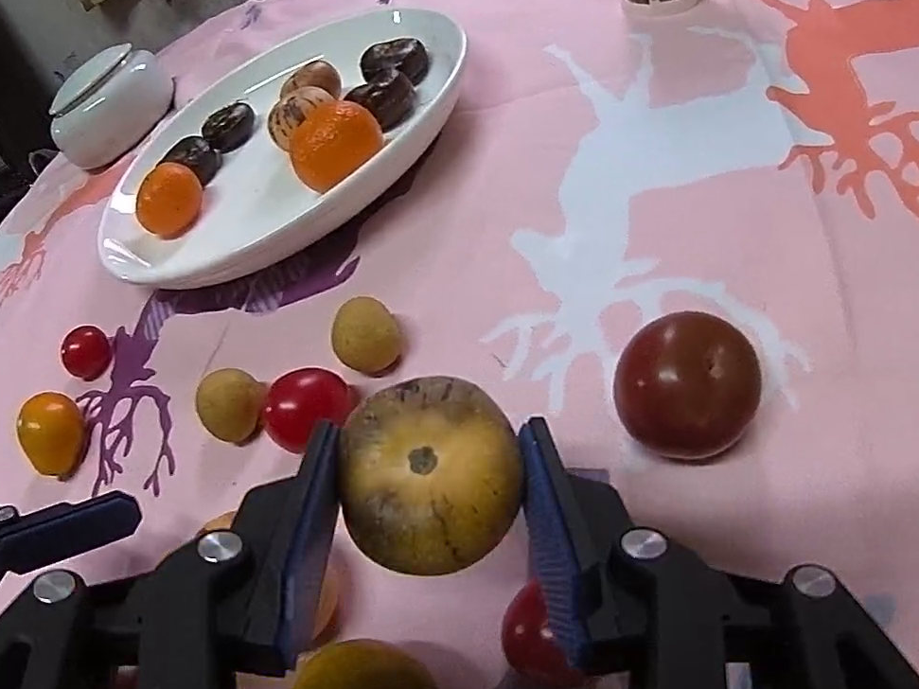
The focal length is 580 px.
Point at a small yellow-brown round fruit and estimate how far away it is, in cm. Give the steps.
Position in the image: (365, 334)
Edges: (338, 309), (393, 363)
Span in the image = √((393 − 338)² + (363 − 309)²) = 77 px
Actual span ≈ 2.9 cm
Depth = focal length × actual span / span in the image = 580 × 2.9 / 77 = 21.8 cm
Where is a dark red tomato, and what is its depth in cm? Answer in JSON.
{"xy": [528, 642], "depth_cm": 11.5}
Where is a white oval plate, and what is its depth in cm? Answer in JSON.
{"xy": [234, 223], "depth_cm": 31.5}
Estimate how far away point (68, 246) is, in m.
0.411
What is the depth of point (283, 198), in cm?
31.1
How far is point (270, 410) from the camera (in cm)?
19.4
